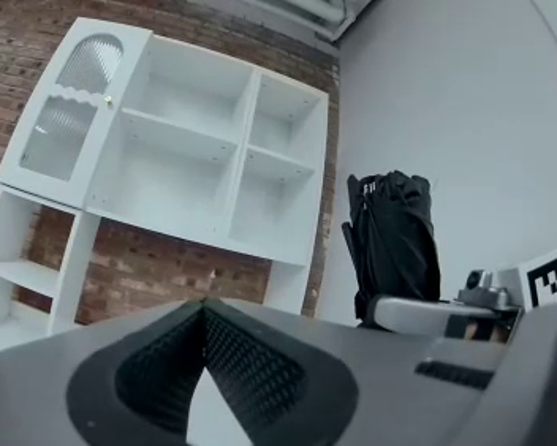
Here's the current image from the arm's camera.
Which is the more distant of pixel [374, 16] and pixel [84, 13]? pixel [374, 16]
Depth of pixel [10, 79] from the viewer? 50.6 cm
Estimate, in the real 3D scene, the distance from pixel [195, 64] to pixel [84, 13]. 83.5 cm
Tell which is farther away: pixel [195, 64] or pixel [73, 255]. pixel [195, 64]
